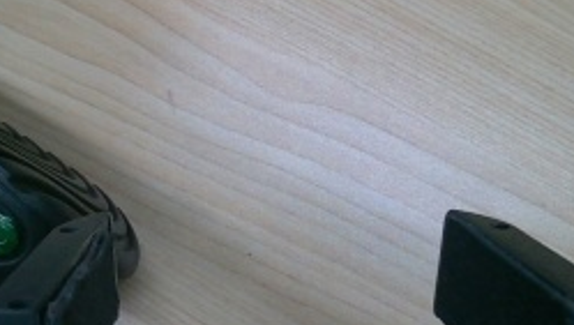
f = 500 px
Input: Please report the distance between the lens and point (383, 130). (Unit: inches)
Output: 7.5 inches
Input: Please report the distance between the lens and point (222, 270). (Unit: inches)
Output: 6.6 inches
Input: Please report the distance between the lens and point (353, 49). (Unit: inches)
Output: 7.9 inches
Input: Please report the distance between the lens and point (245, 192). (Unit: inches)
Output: 7.0 inches
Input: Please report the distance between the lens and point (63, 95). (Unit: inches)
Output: 7.3 inches
